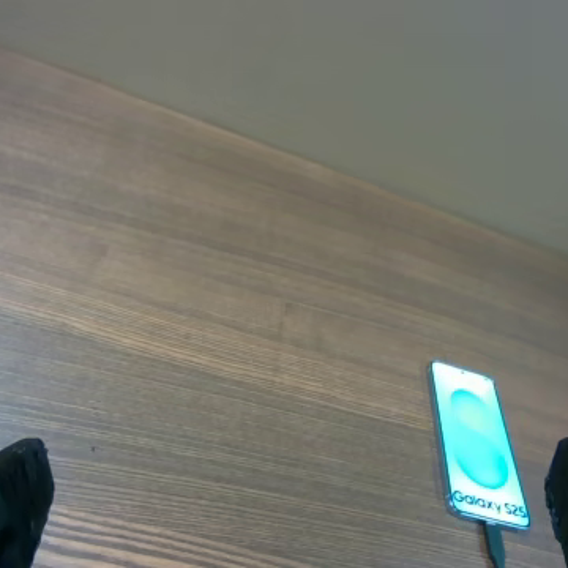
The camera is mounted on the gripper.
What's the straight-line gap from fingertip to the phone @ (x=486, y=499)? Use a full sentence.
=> The Euclidean distance from the gripper fingertips to the phone is 35.0 centimetres.
